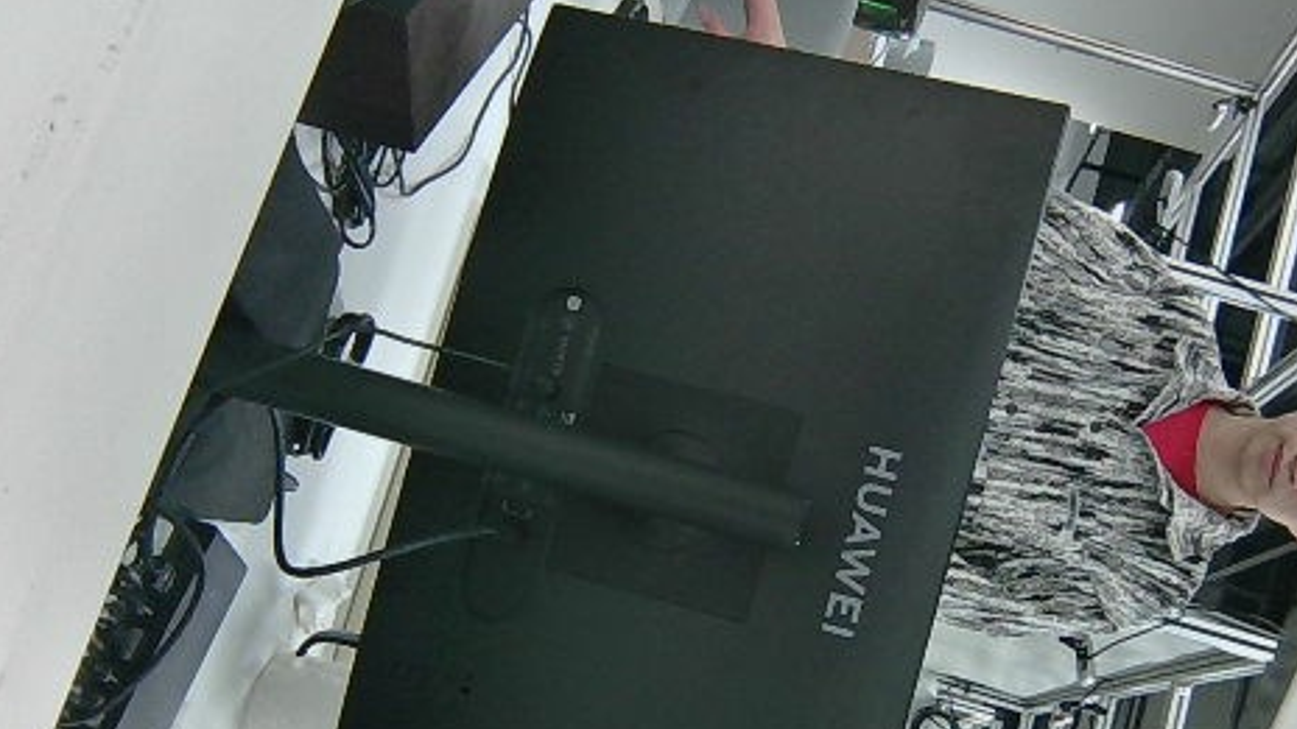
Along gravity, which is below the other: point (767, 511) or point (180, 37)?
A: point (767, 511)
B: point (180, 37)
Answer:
B
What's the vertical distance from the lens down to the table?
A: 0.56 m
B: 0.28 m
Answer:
B
